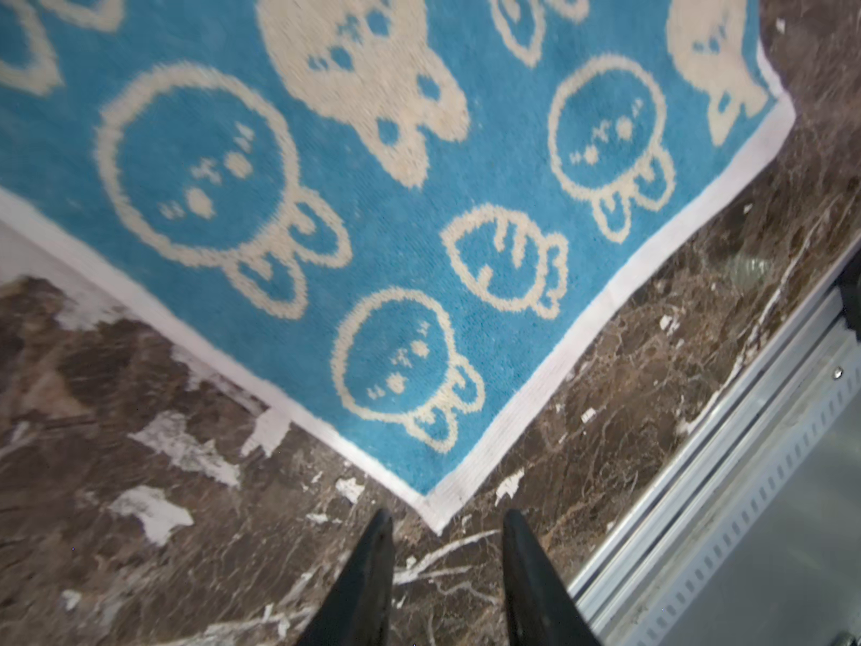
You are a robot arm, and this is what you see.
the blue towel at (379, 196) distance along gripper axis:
7 cm
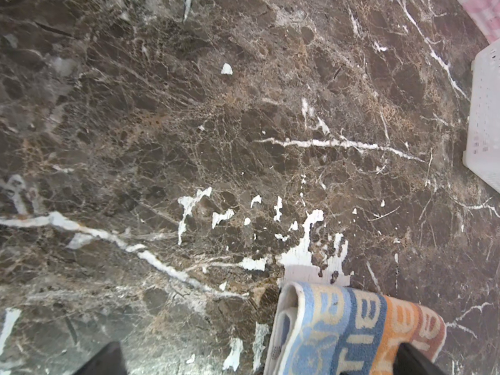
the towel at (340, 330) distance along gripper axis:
12 cm
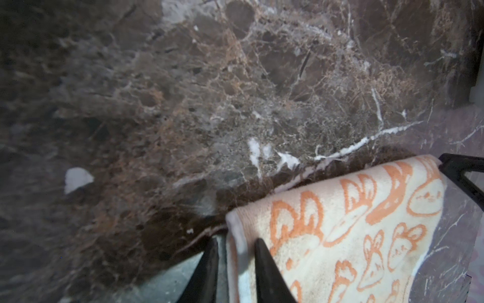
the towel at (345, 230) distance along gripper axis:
4 cm
